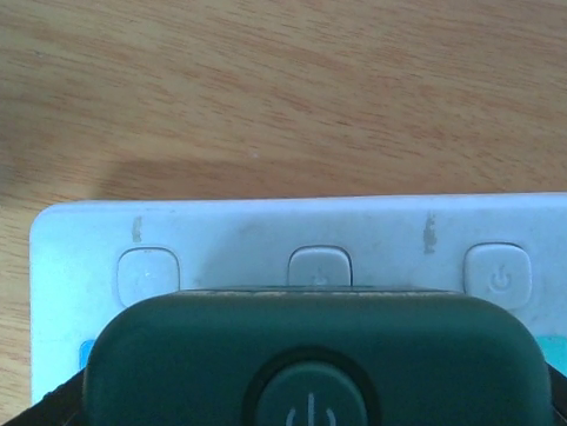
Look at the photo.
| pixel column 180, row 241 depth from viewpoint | 11 centimeters |
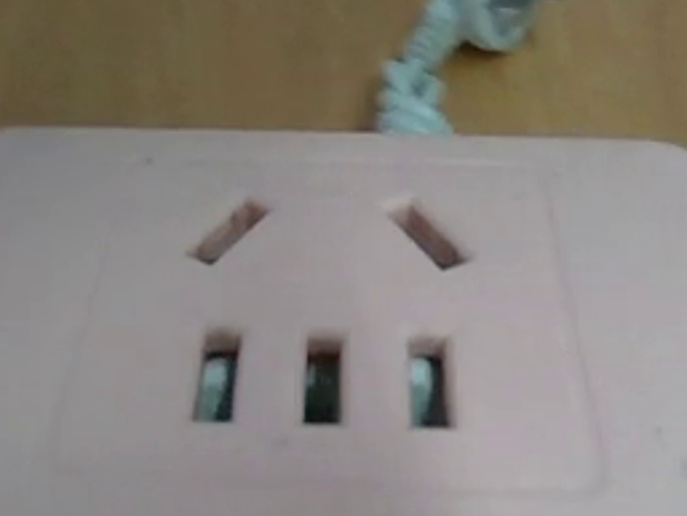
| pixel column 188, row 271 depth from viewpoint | 7 centimeters |
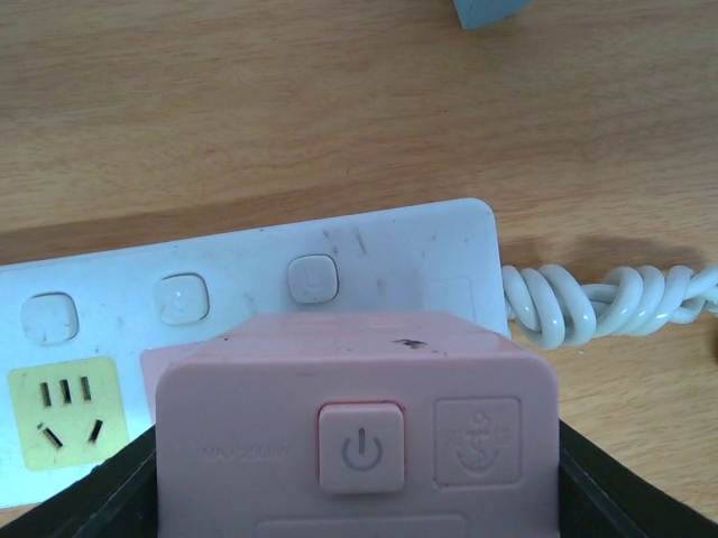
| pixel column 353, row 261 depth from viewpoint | 14 centimeters |
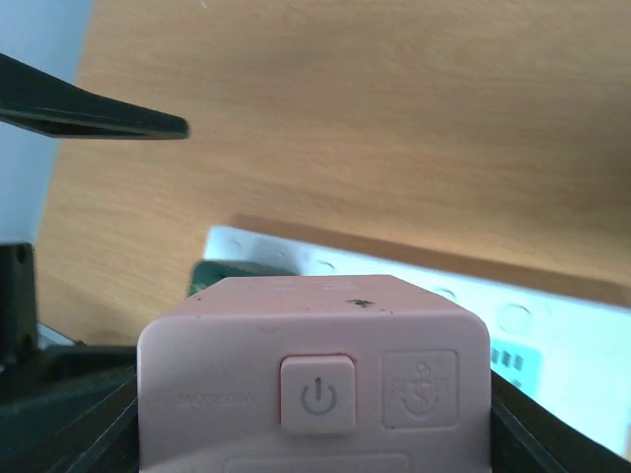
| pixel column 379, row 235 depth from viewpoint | 30 centimeters |
